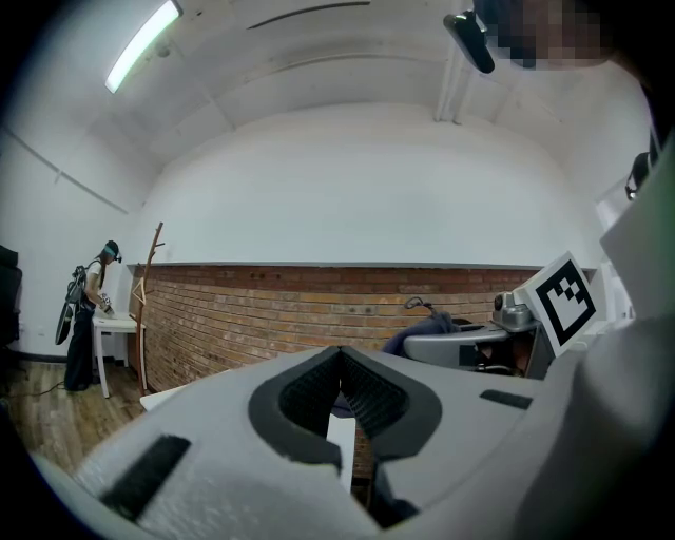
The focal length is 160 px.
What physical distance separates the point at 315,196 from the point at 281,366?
928 millimetres

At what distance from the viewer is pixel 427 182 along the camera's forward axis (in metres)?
0.791

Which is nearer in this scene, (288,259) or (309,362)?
(309,362)

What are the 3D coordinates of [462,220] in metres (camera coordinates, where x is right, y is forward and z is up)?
(0.673, 0.714, 0.260)

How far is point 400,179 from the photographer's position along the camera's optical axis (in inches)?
32.24

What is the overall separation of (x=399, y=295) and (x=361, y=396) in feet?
2.673

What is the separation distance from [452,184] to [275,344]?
1.423m

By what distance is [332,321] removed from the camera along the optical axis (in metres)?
0.839

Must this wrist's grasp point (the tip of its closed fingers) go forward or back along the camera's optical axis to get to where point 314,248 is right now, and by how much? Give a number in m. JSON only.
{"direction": "forward", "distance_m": 0.684}

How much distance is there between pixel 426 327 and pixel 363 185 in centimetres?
87.8

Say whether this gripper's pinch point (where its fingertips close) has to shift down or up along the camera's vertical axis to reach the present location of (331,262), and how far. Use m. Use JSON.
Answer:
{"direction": "up", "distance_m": 0.087}

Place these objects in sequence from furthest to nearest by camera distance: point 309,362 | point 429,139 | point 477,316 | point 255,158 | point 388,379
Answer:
point 255,158, point 429,139, point 477,316, point 309,362, point 388,379

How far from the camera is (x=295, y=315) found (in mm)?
871

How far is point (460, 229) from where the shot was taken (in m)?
0.707

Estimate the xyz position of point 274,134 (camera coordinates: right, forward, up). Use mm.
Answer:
(-581, 1142, 1235)

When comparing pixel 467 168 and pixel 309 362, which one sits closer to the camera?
pixel 309 362

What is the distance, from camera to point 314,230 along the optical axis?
0.818 meters

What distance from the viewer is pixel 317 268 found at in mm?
927

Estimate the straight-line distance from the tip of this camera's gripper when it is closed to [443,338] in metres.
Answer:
0.094

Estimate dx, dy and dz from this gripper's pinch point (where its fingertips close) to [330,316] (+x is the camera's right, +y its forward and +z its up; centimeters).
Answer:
(-4.9, 73.6, -21.0)

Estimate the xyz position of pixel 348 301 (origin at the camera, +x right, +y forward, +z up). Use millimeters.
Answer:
(57, 856, -177)

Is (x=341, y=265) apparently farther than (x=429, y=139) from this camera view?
No

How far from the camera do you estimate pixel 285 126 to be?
116.4 centimetres

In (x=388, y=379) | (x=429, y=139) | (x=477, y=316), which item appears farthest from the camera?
(x=429, y=139)

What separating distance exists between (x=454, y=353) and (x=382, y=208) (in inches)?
31.34

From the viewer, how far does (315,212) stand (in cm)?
84.3

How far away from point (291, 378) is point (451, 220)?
0.960m
